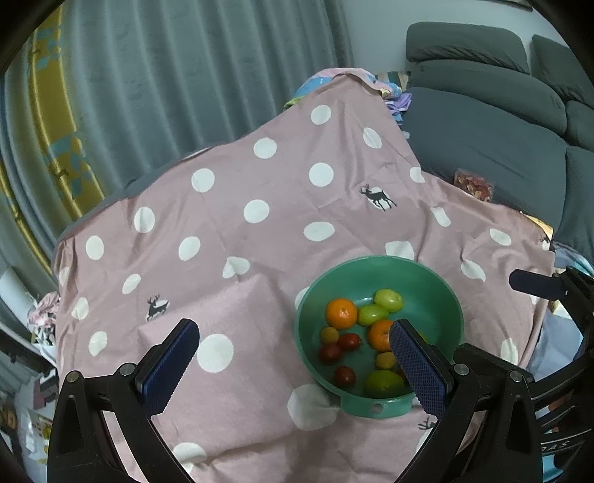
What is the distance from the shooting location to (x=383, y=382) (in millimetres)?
218

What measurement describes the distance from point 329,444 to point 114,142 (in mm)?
1129

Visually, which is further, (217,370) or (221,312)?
(221,312)

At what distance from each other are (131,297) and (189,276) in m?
0.181

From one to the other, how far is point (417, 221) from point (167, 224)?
2.105ft

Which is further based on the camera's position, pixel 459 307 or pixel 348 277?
pixel 348 277

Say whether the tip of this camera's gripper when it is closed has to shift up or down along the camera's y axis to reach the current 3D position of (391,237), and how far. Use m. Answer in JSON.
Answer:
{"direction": "up", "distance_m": 0.067}

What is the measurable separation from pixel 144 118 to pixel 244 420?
105.6 cm

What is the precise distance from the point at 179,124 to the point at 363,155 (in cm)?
77.9

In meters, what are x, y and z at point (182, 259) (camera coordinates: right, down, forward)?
(-0.280, 0.015, 0.523)

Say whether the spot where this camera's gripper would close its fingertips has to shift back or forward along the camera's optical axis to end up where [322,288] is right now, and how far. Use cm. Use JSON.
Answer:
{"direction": "forward", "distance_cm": 17.8}

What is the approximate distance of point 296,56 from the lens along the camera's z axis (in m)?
0.862

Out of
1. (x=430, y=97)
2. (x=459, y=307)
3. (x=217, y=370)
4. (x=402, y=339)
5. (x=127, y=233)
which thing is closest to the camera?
(x=402, y=339)

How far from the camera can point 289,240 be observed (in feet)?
1.636

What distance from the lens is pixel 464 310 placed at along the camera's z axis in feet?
0.932

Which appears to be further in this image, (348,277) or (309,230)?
(309,230)

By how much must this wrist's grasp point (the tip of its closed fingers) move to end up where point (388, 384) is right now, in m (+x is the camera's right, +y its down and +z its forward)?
(0.107, 0.115, 0.083)

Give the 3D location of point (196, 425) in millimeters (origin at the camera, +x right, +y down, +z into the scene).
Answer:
(-140, 246, 234)

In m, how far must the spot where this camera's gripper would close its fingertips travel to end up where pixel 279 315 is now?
0.205

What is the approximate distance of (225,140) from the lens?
3.026 feet

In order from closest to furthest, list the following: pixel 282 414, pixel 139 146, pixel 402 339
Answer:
1. pixel 402 339
2. pixel 282 414
3. pixel 139 146

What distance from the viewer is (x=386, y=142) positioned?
57.0 cm

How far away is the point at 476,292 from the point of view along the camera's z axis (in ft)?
0.978

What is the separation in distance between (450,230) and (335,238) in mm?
282

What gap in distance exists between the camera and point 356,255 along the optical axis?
42.1 cm

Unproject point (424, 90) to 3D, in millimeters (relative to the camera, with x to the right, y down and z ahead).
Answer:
(485, -610, 587)

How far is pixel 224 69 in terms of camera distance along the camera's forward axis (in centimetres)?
74.5
